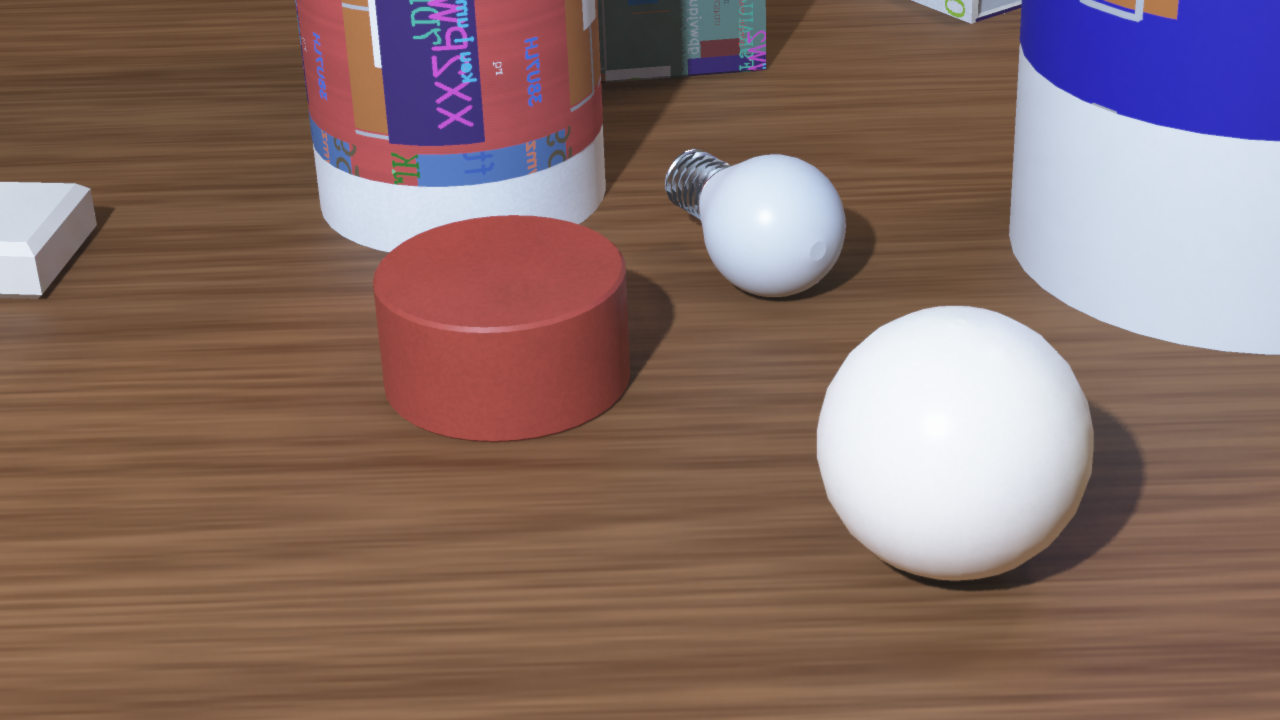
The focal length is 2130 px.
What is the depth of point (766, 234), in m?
0.38
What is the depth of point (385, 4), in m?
0.39
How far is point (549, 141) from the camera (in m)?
0.41
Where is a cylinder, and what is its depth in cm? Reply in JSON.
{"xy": [503, 327], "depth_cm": 34.3}
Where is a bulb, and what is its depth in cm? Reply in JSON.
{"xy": [762, 218], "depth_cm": 37.8}
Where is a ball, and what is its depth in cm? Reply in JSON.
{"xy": [955, 443], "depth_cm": 29.1}
